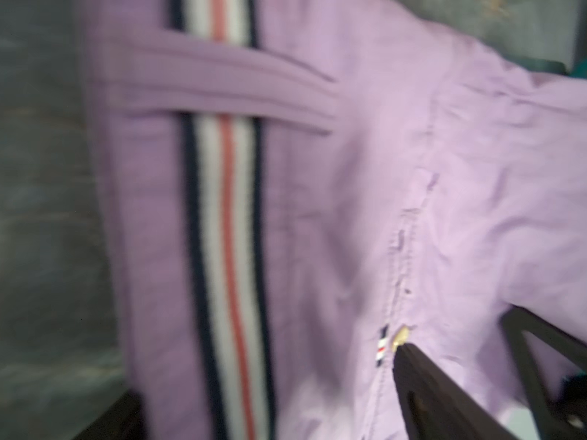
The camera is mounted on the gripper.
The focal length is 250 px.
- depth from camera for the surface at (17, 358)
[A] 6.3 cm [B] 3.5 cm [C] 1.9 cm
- A
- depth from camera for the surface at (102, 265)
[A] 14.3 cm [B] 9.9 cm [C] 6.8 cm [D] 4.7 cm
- C
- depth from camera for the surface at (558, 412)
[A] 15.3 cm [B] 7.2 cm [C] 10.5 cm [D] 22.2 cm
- A
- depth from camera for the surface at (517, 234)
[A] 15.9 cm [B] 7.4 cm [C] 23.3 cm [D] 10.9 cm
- A
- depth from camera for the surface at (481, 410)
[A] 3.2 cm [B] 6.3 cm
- B
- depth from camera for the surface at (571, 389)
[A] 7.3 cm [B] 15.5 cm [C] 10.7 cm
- B
